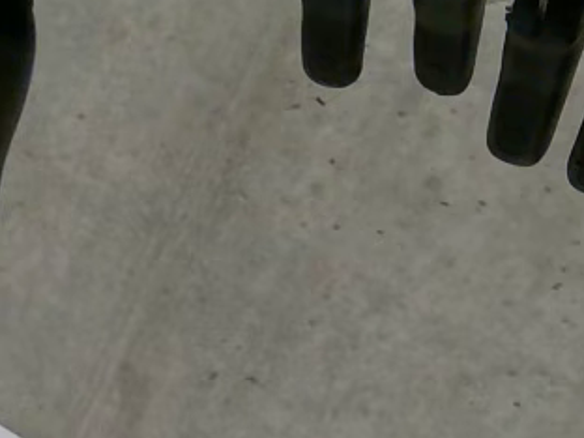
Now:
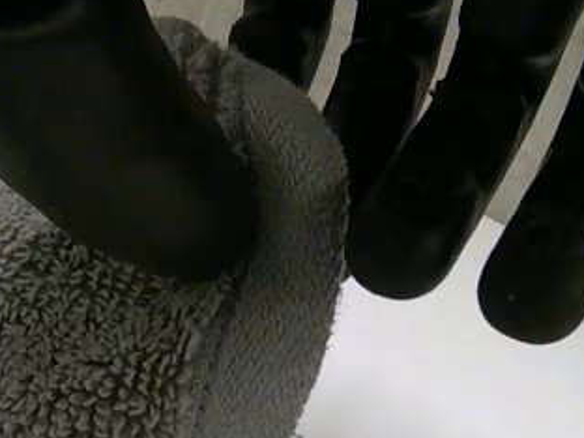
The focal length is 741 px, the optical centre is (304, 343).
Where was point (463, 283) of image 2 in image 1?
out of view
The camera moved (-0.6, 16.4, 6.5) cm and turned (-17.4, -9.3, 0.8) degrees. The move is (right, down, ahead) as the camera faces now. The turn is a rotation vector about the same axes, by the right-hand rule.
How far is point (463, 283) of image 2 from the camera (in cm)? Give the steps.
Match in image 1: out of view, so can't triangulate
Depth ≈ 47.6 cm
